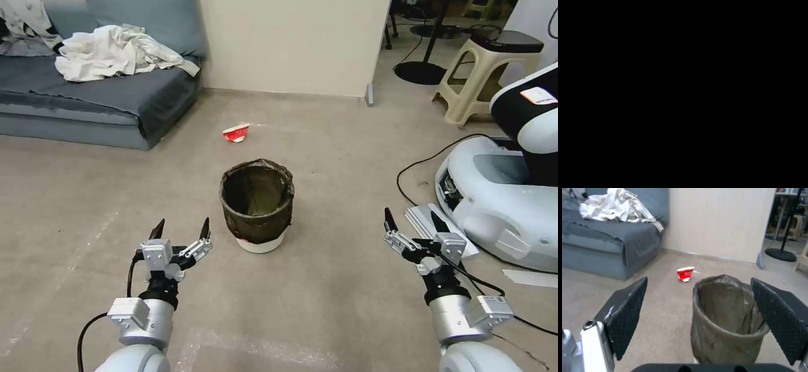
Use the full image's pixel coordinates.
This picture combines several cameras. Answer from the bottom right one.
I need to know: is the bin near (725, 320) nearer the camera than the surface at (707, 270) is? Return a boolean.
true
Along the viewing direction, how far away is the surface at (737, 341)? Tell me briefly.
12.2 in.
The surface at (793, 233) and the surface at (683, 282): which one is nearer to the camera? Tell me briefly.
the surface at (683, 282)
Please estimate how far the surface at (737, 341) lies from the bin near (725, 320). Tell me briefly.
Estimated: 9.1 in.
